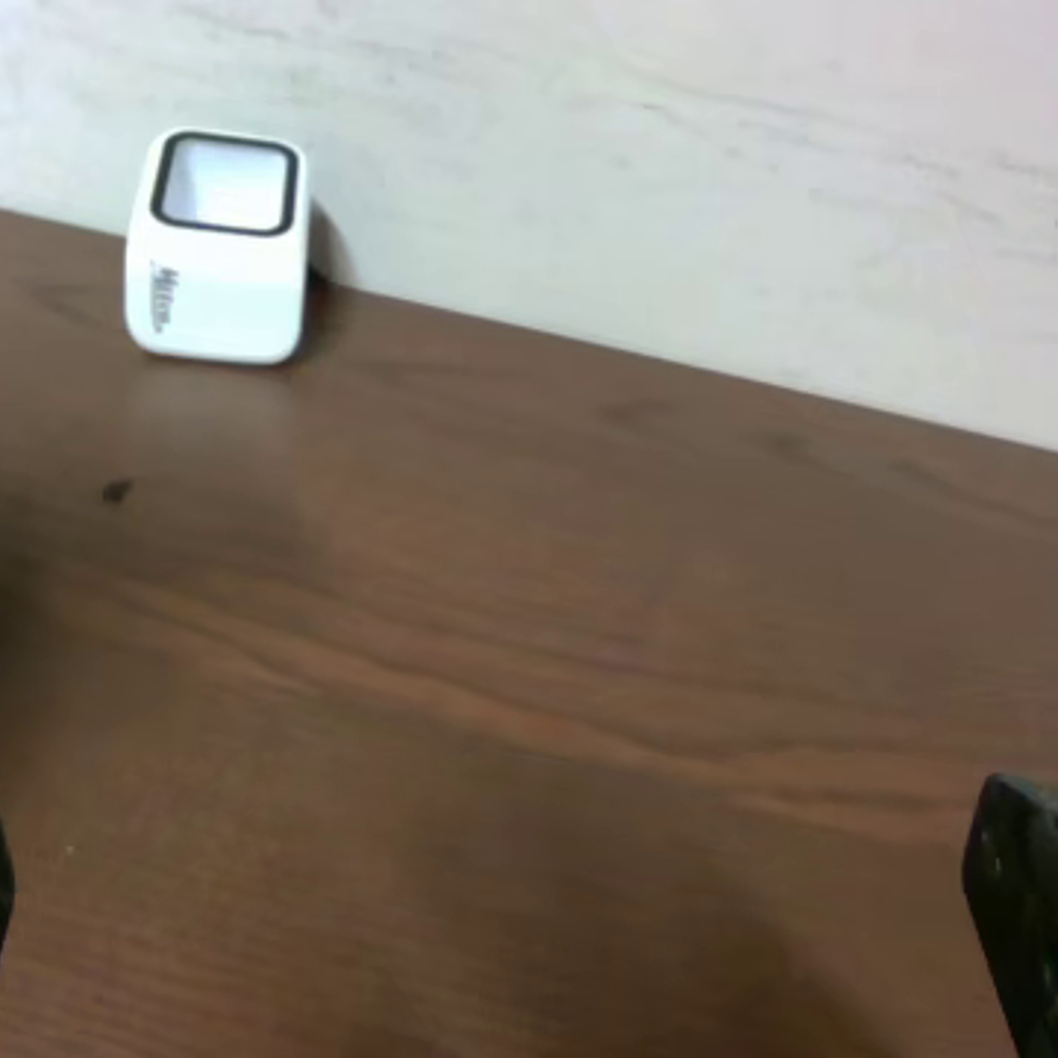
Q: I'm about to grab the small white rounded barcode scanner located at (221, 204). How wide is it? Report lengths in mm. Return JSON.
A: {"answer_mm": 86}
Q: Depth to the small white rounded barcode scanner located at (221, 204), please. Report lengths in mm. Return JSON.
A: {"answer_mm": 493}
